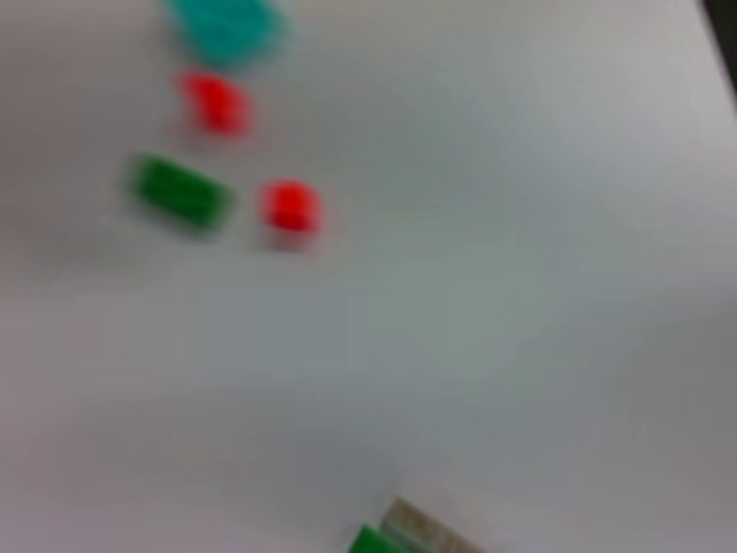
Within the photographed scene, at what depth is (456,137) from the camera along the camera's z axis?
251 mm

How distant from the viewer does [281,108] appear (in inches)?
9.95

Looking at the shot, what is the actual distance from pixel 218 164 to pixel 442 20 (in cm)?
9.9

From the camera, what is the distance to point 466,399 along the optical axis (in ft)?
0.754

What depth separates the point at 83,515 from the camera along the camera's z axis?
21.9 cm

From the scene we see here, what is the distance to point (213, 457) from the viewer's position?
224 millimetres

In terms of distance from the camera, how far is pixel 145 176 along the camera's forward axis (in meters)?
0.243

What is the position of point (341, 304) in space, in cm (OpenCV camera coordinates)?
(-0.7, 0.8, 23.6)

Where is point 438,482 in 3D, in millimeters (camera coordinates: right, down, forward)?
(24, 64, 223)

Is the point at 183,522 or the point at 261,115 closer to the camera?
the point at 183,522

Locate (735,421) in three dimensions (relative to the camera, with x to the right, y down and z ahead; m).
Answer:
(0.121, 0.045, 0.229)

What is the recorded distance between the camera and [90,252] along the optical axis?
24.0cm

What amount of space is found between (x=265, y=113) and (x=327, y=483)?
0.426 feet

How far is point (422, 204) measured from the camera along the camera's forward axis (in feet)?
0.804

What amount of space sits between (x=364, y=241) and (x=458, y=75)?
0.236 feet

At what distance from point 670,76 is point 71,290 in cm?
22.4

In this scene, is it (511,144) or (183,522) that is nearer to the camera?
(183,522)

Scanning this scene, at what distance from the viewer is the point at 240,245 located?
24.1 centimetres

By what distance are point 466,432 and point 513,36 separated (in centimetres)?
14.5

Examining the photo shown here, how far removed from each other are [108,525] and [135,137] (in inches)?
5.12
